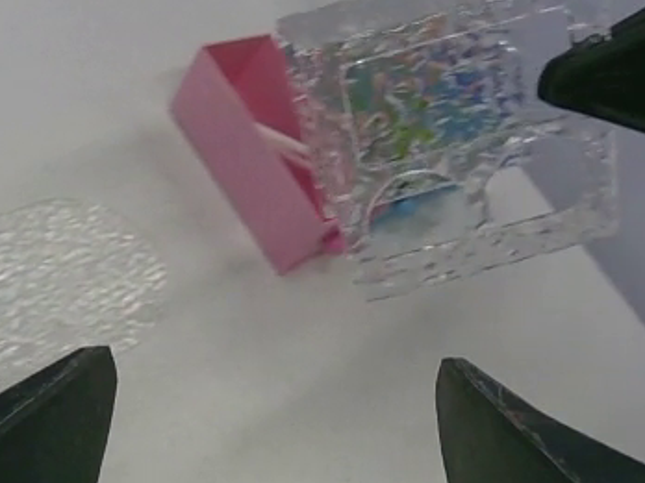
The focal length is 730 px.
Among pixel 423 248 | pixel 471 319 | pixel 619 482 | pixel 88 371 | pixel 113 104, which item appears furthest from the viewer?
pixel 471 319

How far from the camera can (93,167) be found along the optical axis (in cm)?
52.0

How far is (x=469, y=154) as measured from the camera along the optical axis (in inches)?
9.79

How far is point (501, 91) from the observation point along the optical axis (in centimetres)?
24.1

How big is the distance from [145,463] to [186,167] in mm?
234

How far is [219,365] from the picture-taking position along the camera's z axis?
490mm

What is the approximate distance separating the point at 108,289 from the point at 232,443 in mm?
130

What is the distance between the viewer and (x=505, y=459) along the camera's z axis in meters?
0.098

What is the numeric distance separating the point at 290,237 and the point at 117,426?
0.601 ft

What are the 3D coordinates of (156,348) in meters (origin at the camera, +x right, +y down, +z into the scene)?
(-0.109, 0.071, 0.472)

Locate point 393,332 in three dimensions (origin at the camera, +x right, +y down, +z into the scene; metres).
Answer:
(0.057, 0.074, 0.590)

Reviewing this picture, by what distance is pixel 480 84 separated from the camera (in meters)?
0.240

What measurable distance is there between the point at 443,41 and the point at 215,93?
330 mm

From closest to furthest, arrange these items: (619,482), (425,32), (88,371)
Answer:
(619,482) → (88,371) → (425,32)

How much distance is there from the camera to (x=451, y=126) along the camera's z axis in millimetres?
244

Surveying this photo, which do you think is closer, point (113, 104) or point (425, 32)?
point (425, 32)

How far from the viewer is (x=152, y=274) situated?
50.0 centimetres

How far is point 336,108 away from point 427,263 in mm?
66

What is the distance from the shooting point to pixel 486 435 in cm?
10.8

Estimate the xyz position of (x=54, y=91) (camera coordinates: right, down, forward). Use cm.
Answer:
(-19.8, -11.0, 53.7)

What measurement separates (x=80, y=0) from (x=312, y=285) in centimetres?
30.1

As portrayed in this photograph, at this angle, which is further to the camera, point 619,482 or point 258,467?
point 258,467

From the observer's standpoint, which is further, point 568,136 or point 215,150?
point 215,150
